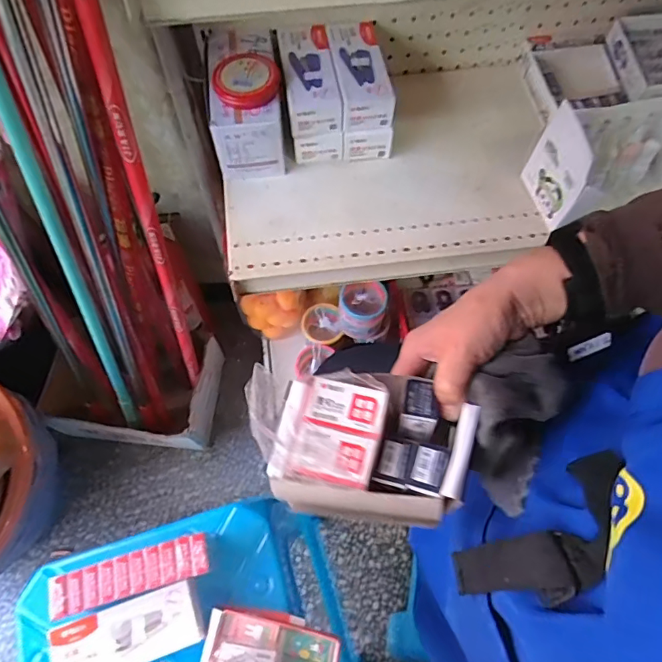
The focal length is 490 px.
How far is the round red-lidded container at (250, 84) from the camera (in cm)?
55.1
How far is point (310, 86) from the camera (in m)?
0.56
